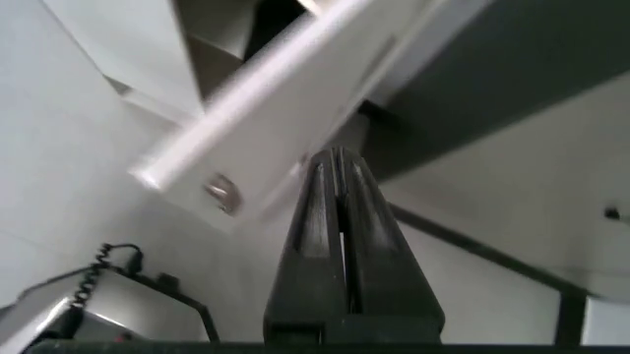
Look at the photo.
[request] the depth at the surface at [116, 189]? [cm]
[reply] around 86.6 cm
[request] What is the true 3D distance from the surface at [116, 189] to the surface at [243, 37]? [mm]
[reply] around 554 mm
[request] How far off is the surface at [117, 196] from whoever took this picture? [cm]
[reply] around 86.4 cm
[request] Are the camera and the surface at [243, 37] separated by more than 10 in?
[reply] yes
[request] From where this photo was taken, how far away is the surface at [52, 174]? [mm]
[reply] around 849 mm
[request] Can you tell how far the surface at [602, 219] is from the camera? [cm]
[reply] around 46.2 cm
